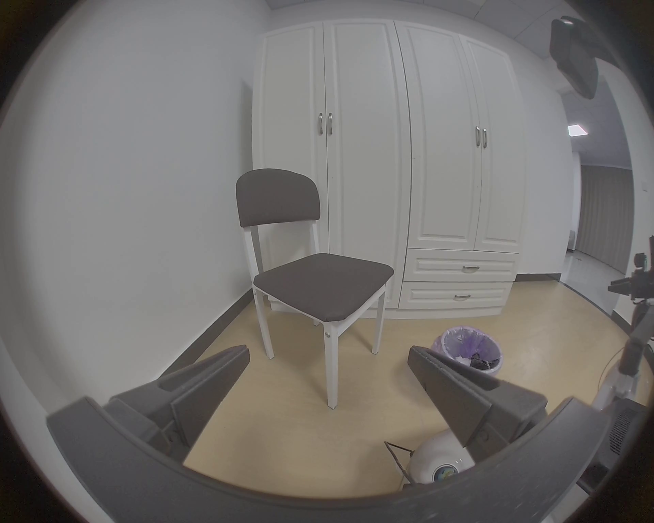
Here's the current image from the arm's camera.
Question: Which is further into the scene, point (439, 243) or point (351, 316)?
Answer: point (439, 243)

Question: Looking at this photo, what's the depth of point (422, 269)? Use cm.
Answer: 87.2cm

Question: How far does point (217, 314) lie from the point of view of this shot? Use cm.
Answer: 87.9cm

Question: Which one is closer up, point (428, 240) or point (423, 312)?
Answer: point (428, 240)

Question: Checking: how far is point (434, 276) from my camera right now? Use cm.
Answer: 87.3cm

